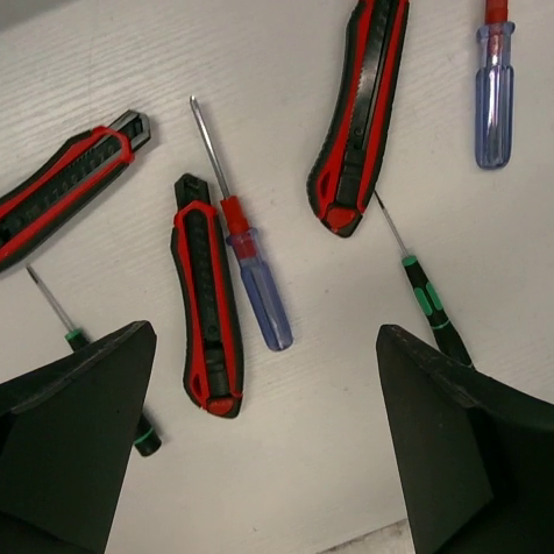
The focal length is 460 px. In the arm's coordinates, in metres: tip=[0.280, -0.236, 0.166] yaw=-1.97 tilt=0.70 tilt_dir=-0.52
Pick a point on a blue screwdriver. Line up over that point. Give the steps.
Blue screwdriver: pixel (257, 279)
Where the gripper would land: (251, 268)
Gap right in the picture ≈ 0.004 m
Gap up in the picture ≈ -0.007 m
Picture right, in the arm's axes = (cos(yaw), sin(yaw)) = (cos(-1.97), sin(-1.97)) = (-0.389, -0.921)
Picture up, in the arm's axes = (-sin(yaw), cos(yaw)) = (0.921, -0.389)
Move = gap right × picture right + gap up × picture up = 0.004 × (-0.389, -0.921) + (-0.007) × (0.921, -0.389) = (-0.008, -0.001) m
Goal = tip + move = (0.280, -0.236) + (-0.008, -0.001) = (0.272, -0.237) m
Length of the move = √((-0.008)² + (-0.001)²) = 0.008 m
Lined up already (within 0.02 m)? 0.008 < 0.02, so yes
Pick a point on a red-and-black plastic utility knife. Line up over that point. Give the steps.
Red-and-black plastic utility knife: pixel (213, 368)
Where the gripper would land: (251, 268)
Gap right in the picture ≈ -0.024 m
Gap up in the picture ≈ -0.063 m
Picture right, in the arm's axes = (cos(yaw), sin(yaw)) = (cos(-1.97), sin(-1.97)) = (-0.389, -0.921)
Picture up, in the arm's axes = (-sin(yaw), cos(yaw)) = (0.921, -0.389)
Move = gap right × picture right + gap up × picture up = -0.024 × (-0.389, -0.921) + (-0.063) × (0.921, -0.389) = (-0.049, 0.047) m
Goal = tip + move = (0.280, -0.236) + (-0.049, 0.047) = (0.231, -0.189) m
Length of the move = √((-0.049)² + 0.047²) = 0.068 m
Lined up already (within 0.02 m)? 0.068 ≥ 0.02, so no
